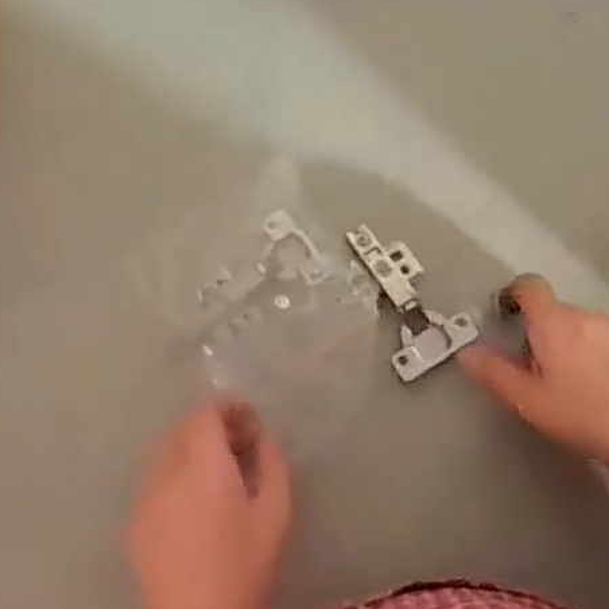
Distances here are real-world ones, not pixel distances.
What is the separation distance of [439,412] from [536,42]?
31.4cm

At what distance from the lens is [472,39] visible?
0.624 meters

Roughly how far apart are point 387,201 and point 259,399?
165 millimetres

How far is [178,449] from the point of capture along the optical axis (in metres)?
0.459

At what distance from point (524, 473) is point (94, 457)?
320mm

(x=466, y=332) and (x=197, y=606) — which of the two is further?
(x=466, y=332)

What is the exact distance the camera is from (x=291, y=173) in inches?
22.08

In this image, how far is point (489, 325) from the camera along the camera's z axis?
1.752 ft

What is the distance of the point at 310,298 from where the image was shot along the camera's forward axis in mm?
545

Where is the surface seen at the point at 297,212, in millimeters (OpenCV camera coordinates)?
(-5, -66, 560)

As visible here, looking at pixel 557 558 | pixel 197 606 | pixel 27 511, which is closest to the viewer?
pixel 197 606

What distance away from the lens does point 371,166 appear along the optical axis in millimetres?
579

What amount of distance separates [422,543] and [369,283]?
17.3 cm

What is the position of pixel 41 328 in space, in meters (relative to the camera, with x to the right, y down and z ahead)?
(-0.204, 0.017, 0.626)

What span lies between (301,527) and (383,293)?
162 millimetres

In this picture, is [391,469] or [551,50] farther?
[551,50]

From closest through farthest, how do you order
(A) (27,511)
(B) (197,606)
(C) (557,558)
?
(B) (197,606) → (C) (557,558) → (A) (27,511)

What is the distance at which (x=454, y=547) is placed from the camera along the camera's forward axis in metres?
0.521

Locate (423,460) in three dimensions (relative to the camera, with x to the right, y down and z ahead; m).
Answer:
(0.079, 0.100, 0.524)

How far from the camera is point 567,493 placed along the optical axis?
1.654 feet

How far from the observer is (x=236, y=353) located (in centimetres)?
53.5

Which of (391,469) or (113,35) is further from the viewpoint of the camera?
(113,35)
